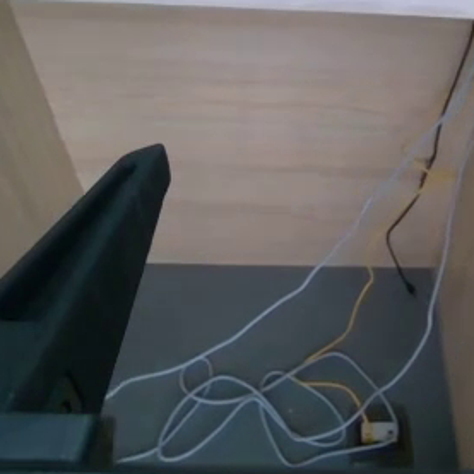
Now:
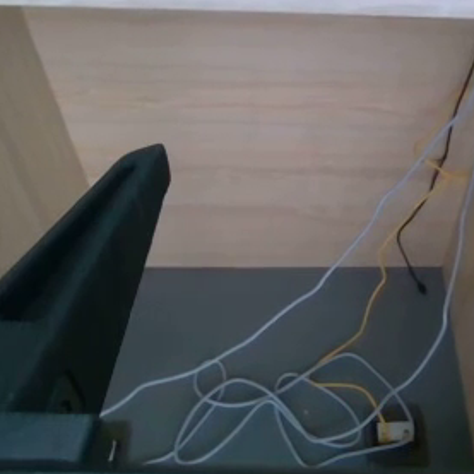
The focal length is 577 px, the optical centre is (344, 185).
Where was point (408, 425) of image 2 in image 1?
[392, 425]
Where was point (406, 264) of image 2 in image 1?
[395, 264]
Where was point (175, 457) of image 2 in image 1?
[158, 453]
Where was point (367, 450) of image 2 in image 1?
[350, 450]
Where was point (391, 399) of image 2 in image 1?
[375, 399]
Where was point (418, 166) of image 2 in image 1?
[405, 167]
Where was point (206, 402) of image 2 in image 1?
[191, 399]
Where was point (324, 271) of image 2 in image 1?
[310, 269]
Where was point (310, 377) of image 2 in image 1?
[296, 375]
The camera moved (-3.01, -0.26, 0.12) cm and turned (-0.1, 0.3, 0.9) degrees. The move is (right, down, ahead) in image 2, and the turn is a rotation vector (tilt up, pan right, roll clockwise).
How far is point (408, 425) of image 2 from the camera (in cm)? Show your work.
Match in image 1: (392, 425)
Lens distortion: small
Corrected for the turn = (392, 425) rotated by (0.1, -0.3, -0.9) degrees = (393, 423)
Parallax in x = 393 − 408 = -15 px
Pixels from centre = 393 − 344 = 49 px
Depth = (focal length × move right − pixels from centre × move ahead) / parallax = (577 × (-3.01) − 49 × 0.12) / (-15) = (-1736.77 − 5.88) / (-15) = -1742.65 / (-15) = 116.2 cm
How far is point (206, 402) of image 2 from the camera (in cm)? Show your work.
Match in image 1: (191, 399)
Lens distortion: small
Corrected for the turn = (191, 399) rotated by (0.1, -0.3, -0.9) degrees = (191, 401)
Parallax in x = 191 − 206 = -15 px
Pixels from centre = 191 − 344 = -153 px
Depth = (focal length × move right − pixels from centre × move ahead) / parallax = (577 × (-3.01) − (-153) × 0.12) / (-15) = (-1736.77 − (-18.36)) / (-15) = -1718.41 / (-15) = 114.6 cm
